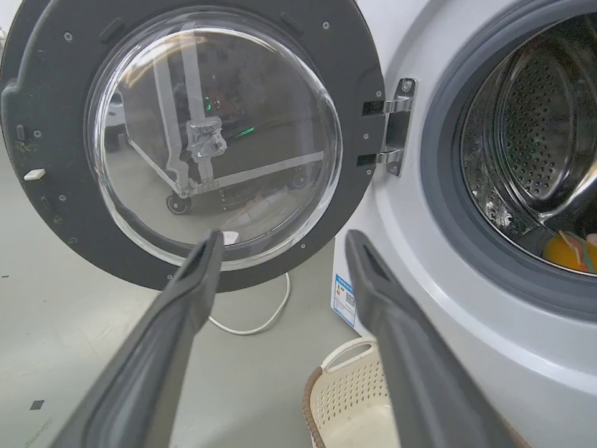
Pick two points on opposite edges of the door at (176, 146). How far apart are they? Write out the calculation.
Real size ≈ 45.9 cm
Opposite edges: (5, 146), (382, 146)
Size in the image = 382 − 5 = 377 px
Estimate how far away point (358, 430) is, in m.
0.526
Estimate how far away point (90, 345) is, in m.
0.705
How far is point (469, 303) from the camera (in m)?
0.430
